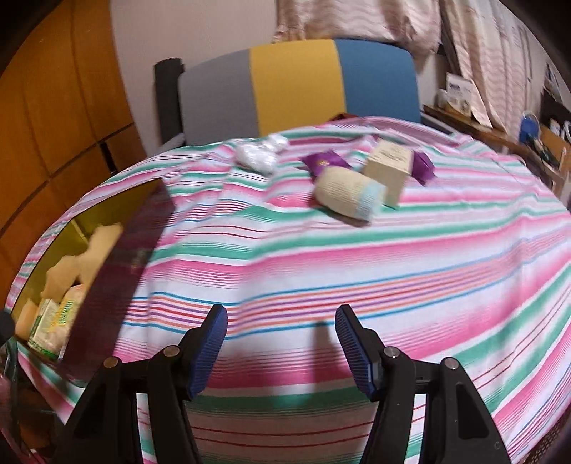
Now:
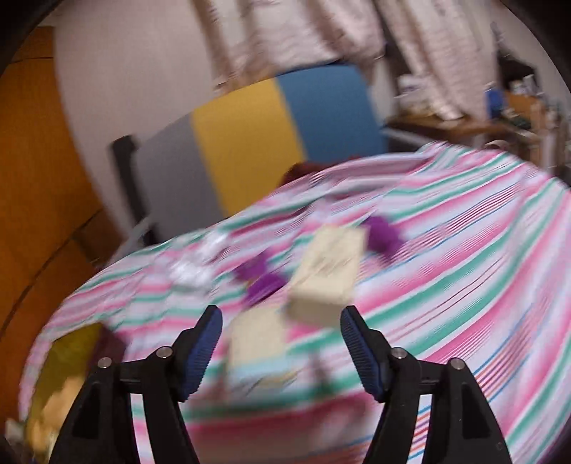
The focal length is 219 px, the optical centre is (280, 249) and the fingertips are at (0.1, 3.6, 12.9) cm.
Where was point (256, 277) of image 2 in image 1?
[327, 160]
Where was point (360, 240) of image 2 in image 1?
[410, 155]
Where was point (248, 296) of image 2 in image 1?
[319, 172]
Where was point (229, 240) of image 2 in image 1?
[287, 145]
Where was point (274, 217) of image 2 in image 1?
[327, 138]
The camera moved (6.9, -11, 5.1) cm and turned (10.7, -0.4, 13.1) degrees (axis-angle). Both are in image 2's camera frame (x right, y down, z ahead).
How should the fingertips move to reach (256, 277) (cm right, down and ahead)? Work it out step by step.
Same point in image 1: (327, 160)
Lens distortion: too large to triangulate
Estimated depth: about 24.0 cm
Right of the camera = (x - centre x) * depth / focal length = (256 - 280) * 24.0 / 219 = -2.6 cm
Down from the camera = (y - centre y) * depth / focal length = (277 - 249) * 24.0 / 219 = 3.1 cm
From the fingertips = (right, down, depth) - fingertips = (-2.6, 3.1, 24.0) - (0.1, 3.6, 12.9) = (-2.7, -0.5, 11.1) cm
Between the fingers? no
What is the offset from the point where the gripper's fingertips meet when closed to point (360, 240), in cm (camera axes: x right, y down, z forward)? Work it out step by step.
Same point in image 1: (410, 155)
Lens distortion: too large to triangulate
Estimated depth: about 20.3 cm
Right of the camera: about 7.8 cm
Down from the camera: about -0.9 cm
From the fingertips = (right, down, depth) - fingertips = (7.8, -0.9, 20.3) - (0.1, 3.6, 12.9) = (7.7, -4.5, 7.4) cm
Between the fingers? no
